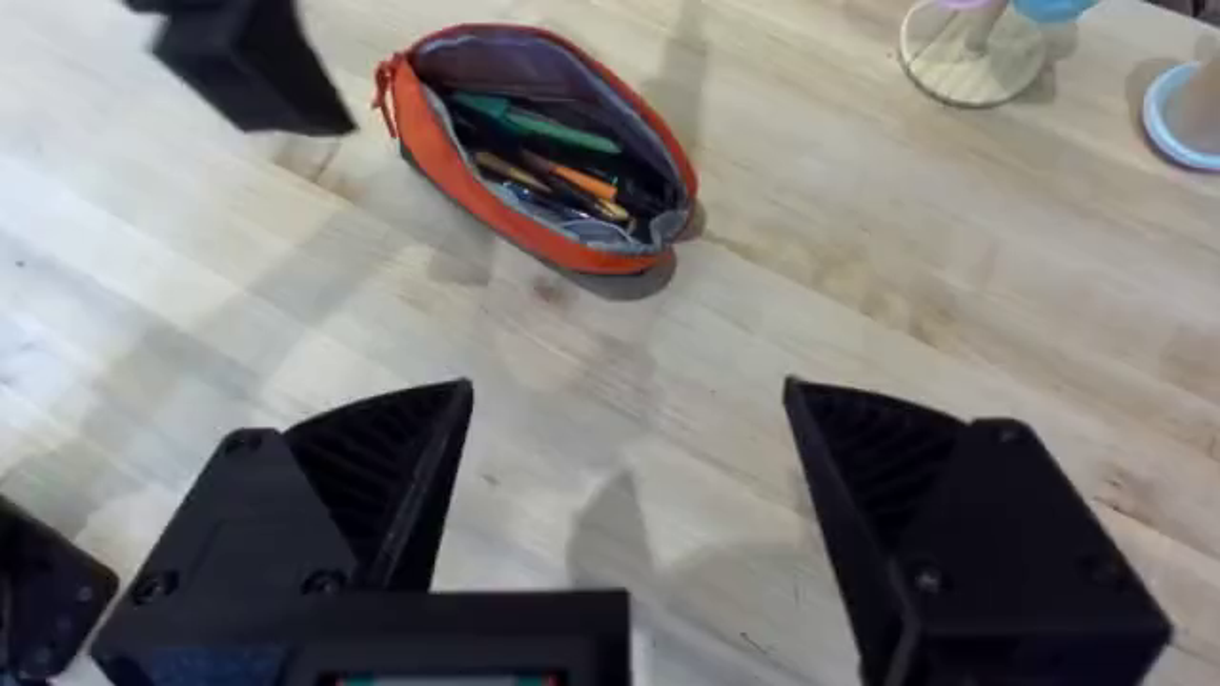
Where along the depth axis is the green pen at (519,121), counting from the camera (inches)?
~18.9 inches

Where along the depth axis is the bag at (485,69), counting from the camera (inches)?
~17.8 inches

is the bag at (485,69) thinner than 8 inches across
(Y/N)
Y

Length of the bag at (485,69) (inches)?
~8.1 inches

